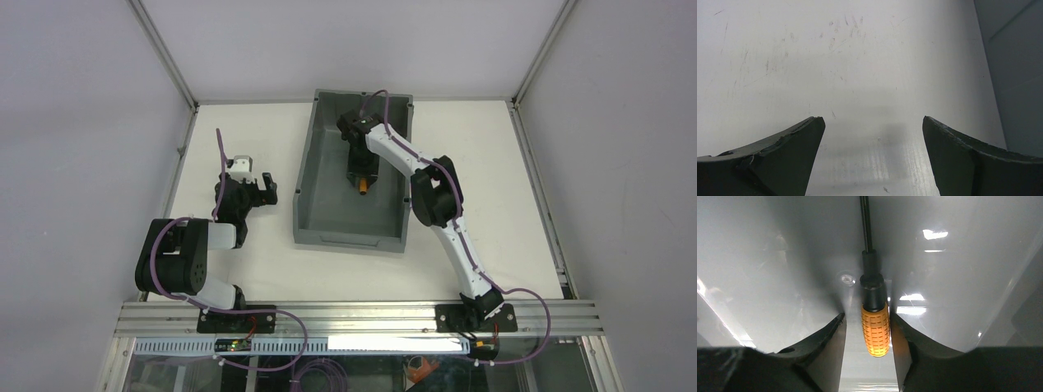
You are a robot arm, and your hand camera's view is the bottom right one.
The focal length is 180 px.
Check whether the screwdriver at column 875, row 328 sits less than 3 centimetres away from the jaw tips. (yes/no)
Yes.
